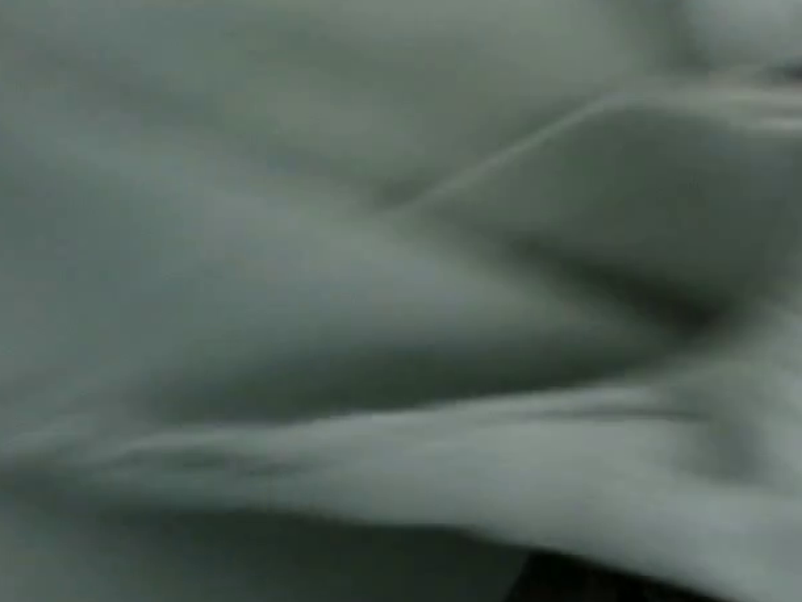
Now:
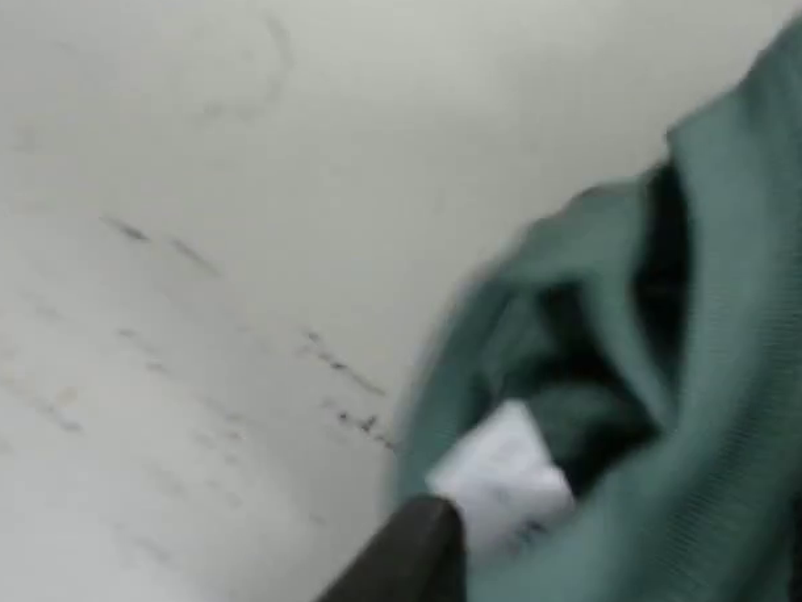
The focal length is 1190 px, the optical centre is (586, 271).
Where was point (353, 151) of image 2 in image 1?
out of view
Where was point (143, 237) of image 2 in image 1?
out of view
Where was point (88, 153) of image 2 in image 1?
out of view
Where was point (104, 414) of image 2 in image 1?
out of view
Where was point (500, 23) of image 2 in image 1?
out of view
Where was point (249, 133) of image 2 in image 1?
out of view
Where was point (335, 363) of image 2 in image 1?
out of view
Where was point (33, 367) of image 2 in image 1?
out of view
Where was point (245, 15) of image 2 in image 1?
out of view
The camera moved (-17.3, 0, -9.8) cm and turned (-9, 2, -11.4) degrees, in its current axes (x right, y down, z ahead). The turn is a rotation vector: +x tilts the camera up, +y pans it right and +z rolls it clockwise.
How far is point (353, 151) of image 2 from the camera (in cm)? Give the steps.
In image 1: out of view, so can't triangulate
Depth by eye ≈ 24.0 cm
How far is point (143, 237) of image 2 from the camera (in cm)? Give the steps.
In image 1: out of view, so can't triangulate
Depth by eye ≈ 23.9 cm
